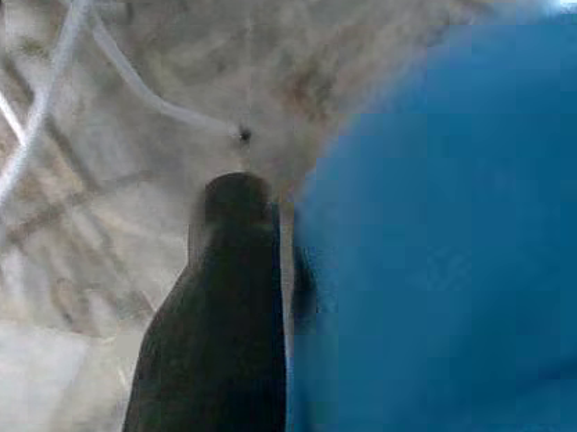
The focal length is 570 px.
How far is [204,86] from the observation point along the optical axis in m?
1.165

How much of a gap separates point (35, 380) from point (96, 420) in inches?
4.02

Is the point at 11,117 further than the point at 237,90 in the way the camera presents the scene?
No

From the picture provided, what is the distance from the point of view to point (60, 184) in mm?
948

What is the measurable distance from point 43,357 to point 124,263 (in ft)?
0.595

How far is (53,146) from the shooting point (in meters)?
0.994

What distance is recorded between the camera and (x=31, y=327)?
798 mm

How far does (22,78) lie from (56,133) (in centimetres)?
17.4

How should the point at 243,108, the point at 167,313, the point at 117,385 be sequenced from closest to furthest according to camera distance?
the point at 167,313
the point at 117,385
the point at 243,108

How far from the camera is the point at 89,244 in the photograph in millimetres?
892

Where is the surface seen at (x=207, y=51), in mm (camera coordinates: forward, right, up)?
(1235, -183, 369)

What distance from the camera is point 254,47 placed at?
127.5 centimetres

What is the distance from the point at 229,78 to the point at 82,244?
0.502 metres

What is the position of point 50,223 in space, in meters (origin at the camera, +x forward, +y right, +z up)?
(0.900, -0.389, -0.013)

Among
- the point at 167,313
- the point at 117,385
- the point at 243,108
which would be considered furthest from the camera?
the point at 243,108

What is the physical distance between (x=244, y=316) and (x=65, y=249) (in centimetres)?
88.9

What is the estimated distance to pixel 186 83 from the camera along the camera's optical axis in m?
1.159

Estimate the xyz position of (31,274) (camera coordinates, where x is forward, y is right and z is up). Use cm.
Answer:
(84.3, -39.3, -9.0)

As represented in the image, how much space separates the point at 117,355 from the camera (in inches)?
31.62

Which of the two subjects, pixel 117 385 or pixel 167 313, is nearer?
pixel 167 313

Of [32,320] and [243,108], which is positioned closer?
[32,320]

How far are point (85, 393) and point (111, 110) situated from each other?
0.548m

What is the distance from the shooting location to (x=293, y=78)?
1.237 metres
